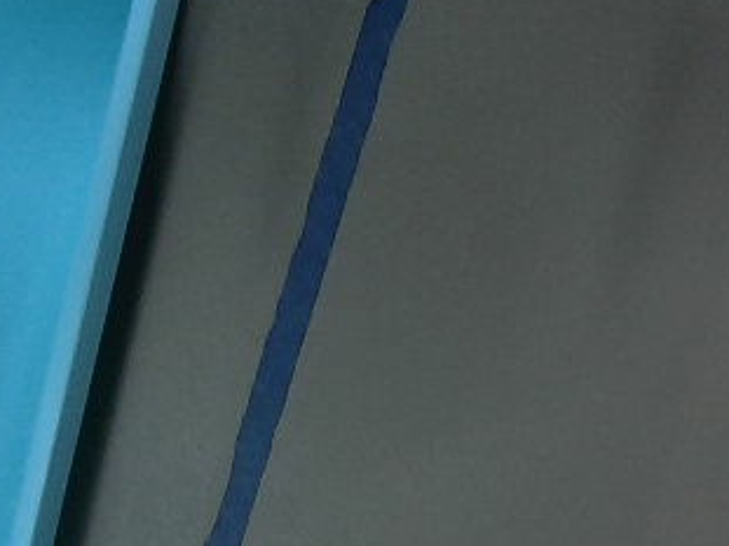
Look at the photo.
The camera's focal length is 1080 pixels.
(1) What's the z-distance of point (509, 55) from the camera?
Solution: approximately 305 millimetres
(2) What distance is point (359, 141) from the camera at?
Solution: approximately 305 millimetres
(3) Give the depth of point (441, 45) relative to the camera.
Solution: approximately 304 millimetres
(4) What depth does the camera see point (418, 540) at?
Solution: approximately 318 millimetres
